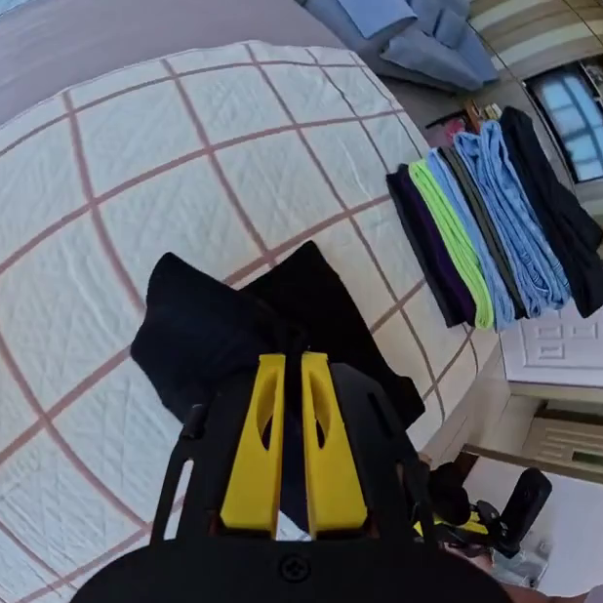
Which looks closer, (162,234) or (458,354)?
(162,234)

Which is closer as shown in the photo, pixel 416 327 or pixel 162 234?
pixel 162 234

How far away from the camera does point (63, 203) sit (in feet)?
0.799

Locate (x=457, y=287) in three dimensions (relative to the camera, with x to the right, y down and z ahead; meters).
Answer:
(0.300, -0.038, 0.488)

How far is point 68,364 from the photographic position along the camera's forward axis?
222 mm

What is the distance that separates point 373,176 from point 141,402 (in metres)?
0.526

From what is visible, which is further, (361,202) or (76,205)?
(361,202)

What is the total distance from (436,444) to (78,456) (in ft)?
5.356

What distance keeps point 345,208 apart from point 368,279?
0.403 feet

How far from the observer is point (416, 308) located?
489mm

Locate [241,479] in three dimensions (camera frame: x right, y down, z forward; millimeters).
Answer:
(-16, 47, 62)

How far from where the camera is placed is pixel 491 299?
0.447 meters

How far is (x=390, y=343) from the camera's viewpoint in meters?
0.442

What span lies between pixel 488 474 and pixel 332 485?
5.768 feet

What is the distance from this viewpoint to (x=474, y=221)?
1.309 ft

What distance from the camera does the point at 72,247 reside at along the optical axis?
9.60 inches

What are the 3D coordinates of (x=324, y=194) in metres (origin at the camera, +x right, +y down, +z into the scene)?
(0.038, -0.172, 0.428)

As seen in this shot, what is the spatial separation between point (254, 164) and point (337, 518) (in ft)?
1.377

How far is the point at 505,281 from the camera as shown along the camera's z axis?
0.398 meters

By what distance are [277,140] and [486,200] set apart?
13.43 inches

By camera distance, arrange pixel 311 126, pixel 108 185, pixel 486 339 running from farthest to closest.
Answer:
pixel 486 339
pixel 311 126
pixel 108 185

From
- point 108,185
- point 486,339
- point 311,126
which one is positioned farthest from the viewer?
point 486,339

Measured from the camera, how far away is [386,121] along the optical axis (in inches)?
22.07
